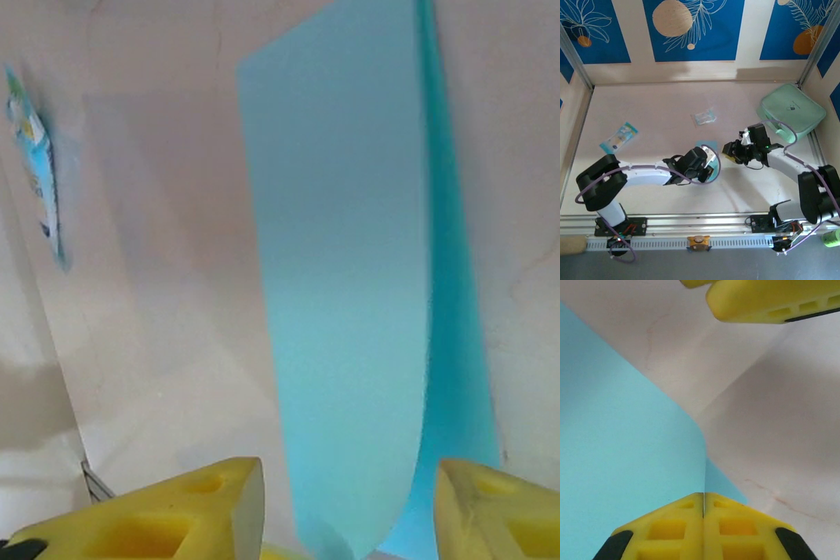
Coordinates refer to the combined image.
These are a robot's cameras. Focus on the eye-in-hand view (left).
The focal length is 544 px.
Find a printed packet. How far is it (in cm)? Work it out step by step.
Location: (35, 166)
Edges: (11, 68), (60, 229)
Size in the image = sqrt((60 - 11)^2 + (229 - 68)^2) = 168 px
True size: about 14.0 cm
Depth = focal length * true size / size in the image = 544 * 14.0 / 168 = 45.3 cm
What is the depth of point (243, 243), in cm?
24.5
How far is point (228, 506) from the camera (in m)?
0.072
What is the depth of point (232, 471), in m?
0.084
